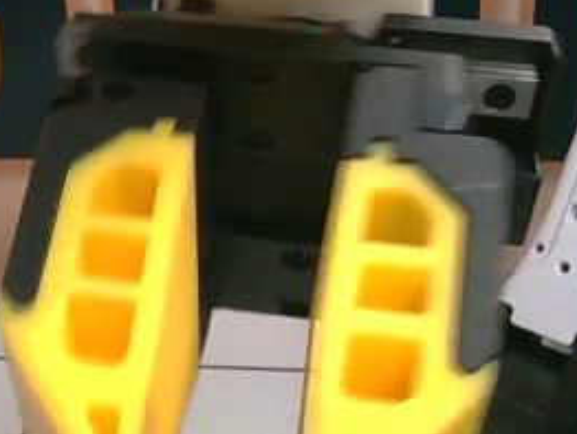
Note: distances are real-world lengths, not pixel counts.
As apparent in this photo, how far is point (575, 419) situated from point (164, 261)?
35.6cm

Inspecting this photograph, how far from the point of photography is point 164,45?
15.8cm

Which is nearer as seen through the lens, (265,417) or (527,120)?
(527,120)

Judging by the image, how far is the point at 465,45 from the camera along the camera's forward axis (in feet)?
0.553

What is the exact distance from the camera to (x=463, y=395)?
0.123 metres

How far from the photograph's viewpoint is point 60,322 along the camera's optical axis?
128 mm

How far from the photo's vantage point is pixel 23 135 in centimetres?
80.3

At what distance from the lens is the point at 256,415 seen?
0.642 meters

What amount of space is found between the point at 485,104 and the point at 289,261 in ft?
0.167

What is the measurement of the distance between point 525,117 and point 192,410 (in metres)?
0.520

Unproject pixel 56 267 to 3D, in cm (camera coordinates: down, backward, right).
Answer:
(0.8, -13.2, -3.6)

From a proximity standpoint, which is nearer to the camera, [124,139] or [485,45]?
[124,139]

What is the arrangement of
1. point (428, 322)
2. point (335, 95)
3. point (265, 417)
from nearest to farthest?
point (428, 322), point (335, 95), point (265, 417)

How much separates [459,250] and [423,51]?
4.2 centimetres

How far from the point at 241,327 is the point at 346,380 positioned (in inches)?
24.58

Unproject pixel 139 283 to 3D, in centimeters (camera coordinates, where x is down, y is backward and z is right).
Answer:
(1.0, -13.2, -2.3)

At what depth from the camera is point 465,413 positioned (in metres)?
0.122

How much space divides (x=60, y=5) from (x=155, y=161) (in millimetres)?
653

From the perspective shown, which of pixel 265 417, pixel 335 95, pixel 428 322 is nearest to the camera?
pixel 428 322

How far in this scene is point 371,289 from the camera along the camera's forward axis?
135mm

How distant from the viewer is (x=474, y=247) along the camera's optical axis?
0.135 m

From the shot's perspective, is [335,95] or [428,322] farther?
[335,95]

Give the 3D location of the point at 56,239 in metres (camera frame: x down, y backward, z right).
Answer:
(0.003, -0.135, -0.036)
